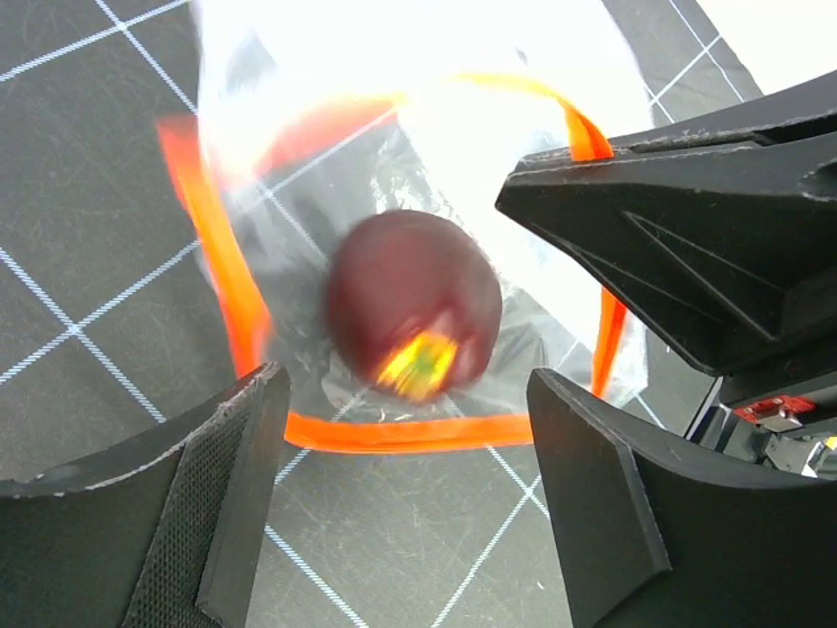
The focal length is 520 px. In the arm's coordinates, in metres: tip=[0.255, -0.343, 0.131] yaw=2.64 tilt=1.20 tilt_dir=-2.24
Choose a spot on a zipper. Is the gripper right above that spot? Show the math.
Zipper: pixel (208, 223)
Going straight down, the gripper lands at: (321, 415)
Error right in the picture: about -0.061 m
Error up in the picture: about 0.089 m
Picture right, in the arm's axes = (cos(yaw), sin(yaw)) = (cos(2.64), sin(2.64)) = (-0.877, 0.481)
Picture up, in the arm's axes = (-sin(yaw), cos(yaw)) = (-0.481, -0.877)
Move = error right * picture right + error up * picture up = -0.061 * (-0.877, 0.481) + 0.089 * (-0.481, -0.877) = (0.011, -0.107) m
New position = tip + move = (0.255, -0.343) + (0.011, -0.107) = (0.266, -0.450) m
Length of the move = sqrt(0.011^2 + (-0.107)^2) = 0.108 m
Lined up (within 0.02 m)? 0.108 >= 0.02, so no
